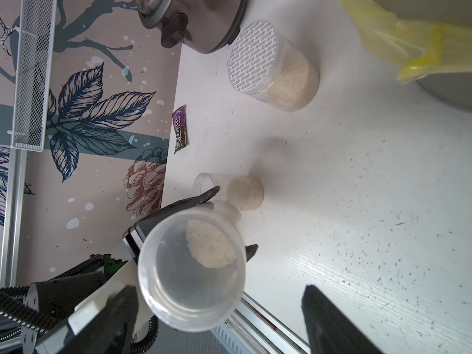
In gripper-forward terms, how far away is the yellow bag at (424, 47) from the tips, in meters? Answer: 0.065 meters or so.
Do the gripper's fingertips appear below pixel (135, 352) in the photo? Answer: No.
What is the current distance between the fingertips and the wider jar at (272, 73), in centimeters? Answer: Around 24.6 centimeters to the wider jar at (272, 73).
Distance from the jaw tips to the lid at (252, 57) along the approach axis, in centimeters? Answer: That'd be 24.5 centimeters.
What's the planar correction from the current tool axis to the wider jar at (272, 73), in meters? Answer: Go 0.064 meters right and 0.084 meters up.
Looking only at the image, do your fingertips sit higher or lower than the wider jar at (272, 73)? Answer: In the image, the fingertips appear lower than the wider jar at (272, 73).
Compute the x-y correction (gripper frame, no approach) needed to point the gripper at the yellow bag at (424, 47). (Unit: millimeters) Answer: Go 109 millimeters right and 98 millimeters up.
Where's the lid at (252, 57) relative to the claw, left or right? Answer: Going by the photo, right.
